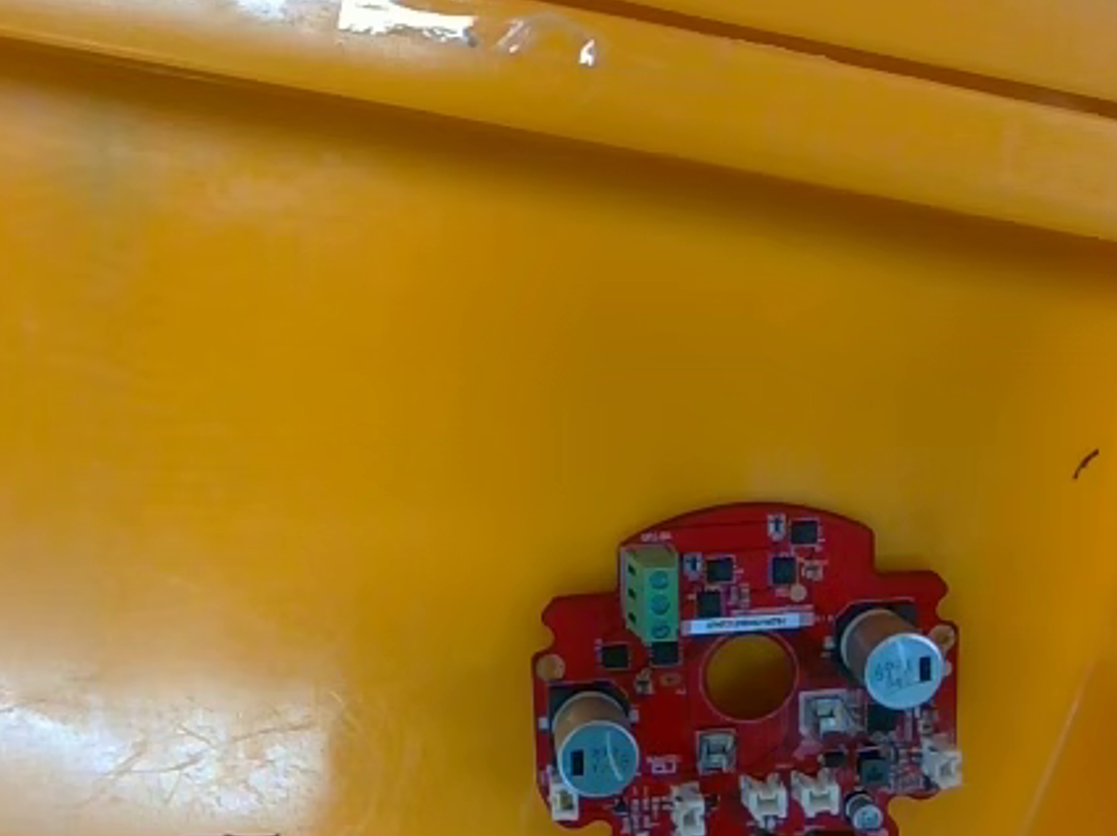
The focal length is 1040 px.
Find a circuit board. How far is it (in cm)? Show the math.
Position in the image: (745, 697)
Edges: (534, 710), (955, 701)
Apparent size = √((955 − 534)² + (710 − 701)²) = 421 px
Actual size ≈ 9.1 cm
Depth = focal length × actual size / apparent size = 1040 × 9.1 / 421 = 22.5 cm
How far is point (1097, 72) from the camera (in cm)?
12.9
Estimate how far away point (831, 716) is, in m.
0.220
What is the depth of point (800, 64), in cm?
12.7
